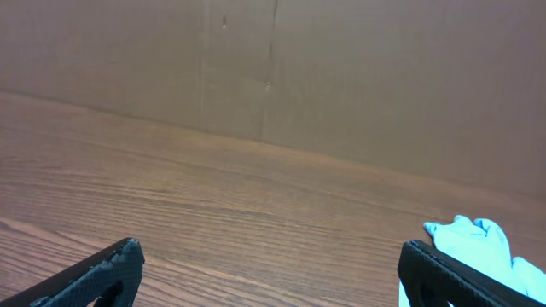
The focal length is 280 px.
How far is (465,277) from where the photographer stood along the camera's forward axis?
0.066 meters

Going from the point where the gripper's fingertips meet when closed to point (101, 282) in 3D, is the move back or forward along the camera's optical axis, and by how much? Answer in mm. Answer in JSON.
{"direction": "back", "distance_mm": 21}

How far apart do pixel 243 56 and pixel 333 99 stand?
0.206 metres

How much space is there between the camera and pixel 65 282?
0.062 m

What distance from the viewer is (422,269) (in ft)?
0.266

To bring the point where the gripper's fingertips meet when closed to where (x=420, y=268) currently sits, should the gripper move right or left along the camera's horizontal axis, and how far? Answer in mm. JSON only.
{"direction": "right", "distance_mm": 45}

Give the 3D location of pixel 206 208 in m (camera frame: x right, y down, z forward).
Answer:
(-0.092, 0.082, 0.402)

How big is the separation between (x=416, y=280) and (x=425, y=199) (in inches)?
19.45

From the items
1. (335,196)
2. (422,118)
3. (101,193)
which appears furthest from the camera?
(422,118)

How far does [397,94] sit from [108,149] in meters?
0.570

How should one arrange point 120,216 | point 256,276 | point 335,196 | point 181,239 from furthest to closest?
point 335,196 → point 120,216 → point 181,239 → point 256,276

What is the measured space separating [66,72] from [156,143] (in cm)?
32.8

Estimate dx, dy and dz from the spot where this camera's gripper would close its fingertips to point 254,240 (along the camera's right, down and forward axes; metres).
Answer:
(-0.020, 0.079, 0.262)

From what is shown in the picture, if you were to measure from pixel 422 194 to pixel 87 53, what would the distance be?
0.783 m

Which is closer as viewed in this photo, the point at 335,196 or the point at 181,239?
the point at 181,239

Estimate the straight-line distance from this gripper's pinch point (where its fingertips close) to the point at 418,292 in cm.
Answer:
4.8

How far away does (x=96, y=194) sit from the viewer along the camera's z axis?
39.6cm

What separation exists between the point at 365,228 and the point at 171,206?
28.6cm

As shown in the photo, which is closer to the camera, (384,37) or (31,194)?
(31,194)

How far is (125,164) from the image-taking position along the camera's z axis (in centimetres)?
47.8

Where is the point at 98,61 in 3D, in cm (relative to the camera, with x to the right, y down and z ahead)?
(-39.7, -20.9, 63.4)

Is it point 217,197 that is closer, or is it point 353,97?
point 217,197

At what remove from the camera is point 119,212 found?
36.8 cm

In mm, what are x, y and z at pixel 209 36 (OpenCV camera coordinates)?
(-126, -239, 568)

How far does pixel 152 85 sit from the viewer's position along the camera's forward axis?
63.5cm

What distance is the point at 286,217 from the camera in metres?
0.408

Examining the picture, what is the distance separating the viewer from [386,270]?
13.38 inches
